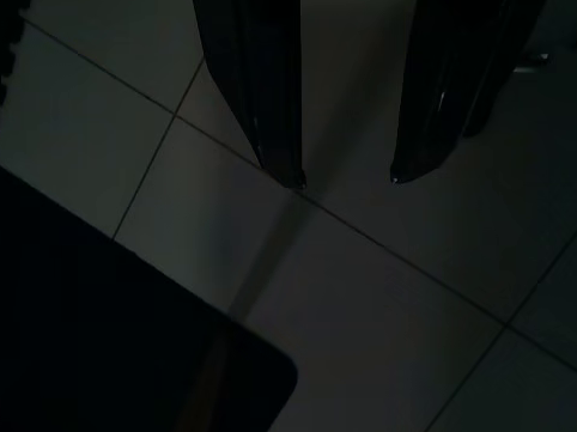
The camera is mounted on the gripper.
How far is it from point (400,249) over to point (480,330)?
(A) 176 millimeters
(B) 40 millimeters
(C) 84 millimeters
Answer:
A
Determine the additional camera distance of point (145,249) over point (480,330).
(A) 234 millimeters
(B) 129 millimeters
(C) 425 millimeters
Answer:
B
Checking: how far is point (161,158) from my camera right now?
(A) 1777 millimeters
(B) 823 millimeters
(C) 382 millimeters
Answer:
B
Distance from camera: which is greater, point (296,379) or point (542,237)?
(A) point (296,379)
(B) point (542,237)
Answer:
A
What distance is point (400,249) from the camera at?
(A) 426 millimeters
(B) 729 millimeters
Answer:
B
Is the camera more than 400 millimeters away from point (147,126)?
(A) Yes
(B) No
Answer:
A
